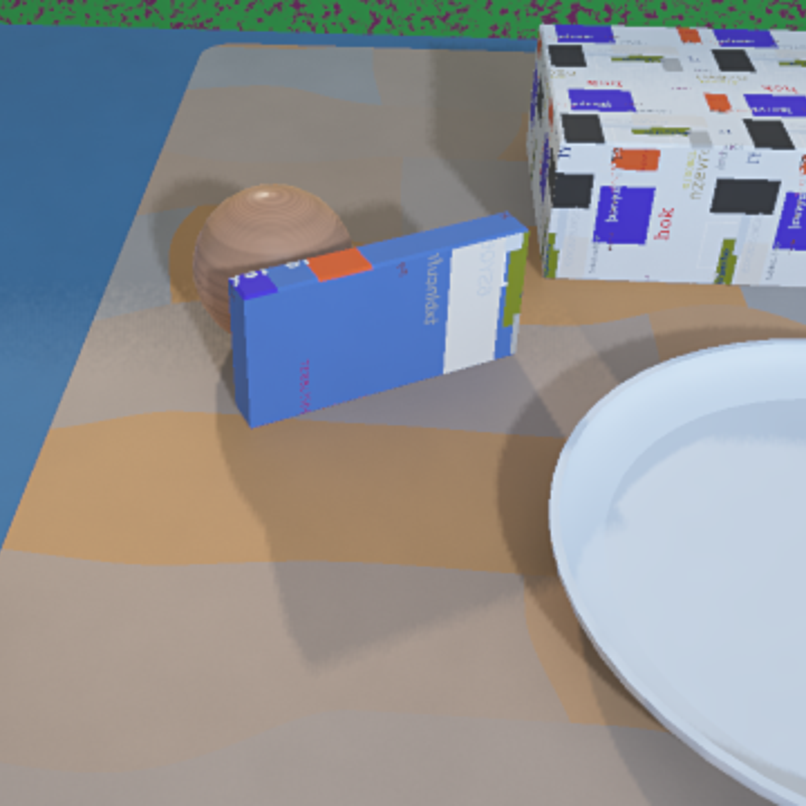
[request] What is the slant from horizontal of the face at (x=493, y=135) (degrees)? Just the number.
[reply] 0
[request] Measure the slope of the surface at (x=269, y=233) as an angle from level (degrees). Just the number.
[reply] 36
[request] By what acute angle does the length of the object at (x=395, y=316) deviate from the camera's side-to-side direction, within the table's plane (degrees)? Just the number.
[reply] 27
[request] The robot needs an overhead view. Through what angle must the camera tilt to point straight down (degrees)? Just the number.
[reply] 52
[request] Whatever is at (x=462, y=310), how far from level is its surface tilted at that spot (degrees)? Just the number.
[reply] 90
